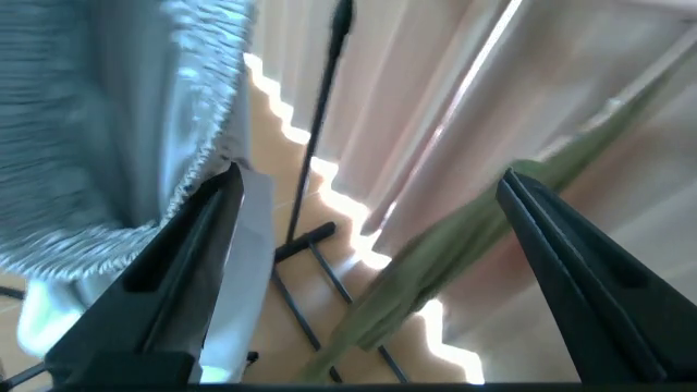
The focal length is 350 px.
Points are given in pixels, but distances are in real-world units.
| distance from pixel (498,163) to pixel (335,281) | 24.1 inches. |
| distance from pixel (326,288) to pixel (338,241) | 6.4 inches. |
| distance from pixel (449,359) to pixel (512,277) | 15.7 inches. |
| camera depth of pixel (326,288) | 42.0 inches. |
